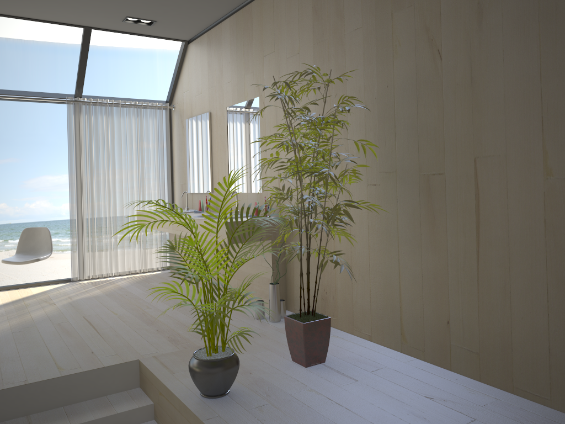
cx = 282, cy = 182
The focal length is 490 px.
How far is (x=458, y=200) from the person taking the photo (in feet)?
8.64

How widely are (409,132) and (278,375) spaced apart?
1581mm

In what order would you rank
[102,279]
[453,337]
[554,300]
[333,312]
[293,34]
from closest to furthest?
[554,300] < [453,337] < [333,312] < [293,34] < [102,279]

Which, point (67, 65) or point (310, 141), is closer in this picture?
point (310, 141)

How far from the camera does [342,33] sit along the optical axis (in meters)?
3.40

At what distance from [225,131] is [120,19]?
60.5 inches

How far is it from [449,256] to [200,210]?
121 inches

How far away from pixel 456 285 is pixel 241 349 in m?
1.40

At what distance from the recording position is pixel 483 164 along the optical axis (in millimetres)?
2498

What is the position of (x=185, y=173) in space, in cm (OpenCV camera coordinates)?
(-118, -12, 591)

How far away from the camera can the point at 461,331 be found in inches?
104

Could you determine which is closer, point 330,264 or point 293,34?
point 330,264

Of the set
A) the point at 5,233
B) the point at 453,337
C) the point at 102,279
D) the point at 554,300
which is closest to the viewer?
the point at 554,300

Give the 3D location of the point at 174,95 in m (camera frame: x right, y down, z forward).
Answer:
(-1.36, -1.09, 6.14)

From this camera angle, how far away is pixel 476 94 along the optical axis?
252 centimetres

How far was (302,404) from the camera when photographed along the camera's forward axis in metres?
2.33

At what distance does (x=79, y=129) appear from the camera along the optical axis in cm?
554

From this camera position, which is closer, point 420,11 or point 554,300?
point 554,300

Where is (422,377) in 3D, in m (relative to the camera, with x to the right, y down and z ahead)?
(0.75, 1.04, 2.62)

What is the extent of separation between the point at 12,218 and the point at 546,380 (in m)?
15.1

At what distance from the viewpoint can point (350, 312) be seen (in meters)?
3.40

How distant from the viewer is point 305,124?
2640 millimetres

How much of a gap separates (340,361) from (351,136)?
4.78ft
